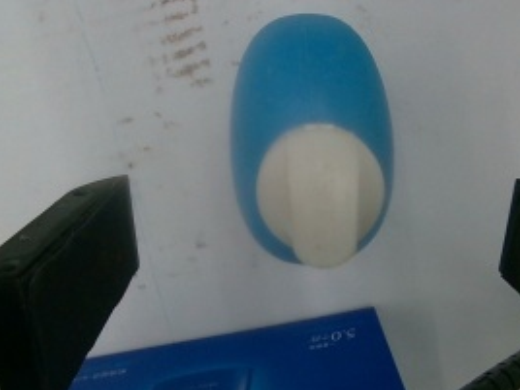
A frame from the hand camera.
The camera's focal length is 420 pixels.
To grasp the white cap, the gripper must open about 3.1 cm.
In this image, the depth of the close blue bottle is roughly 10.8 cm.
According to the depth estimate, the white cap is 9.8 cm from the camera.
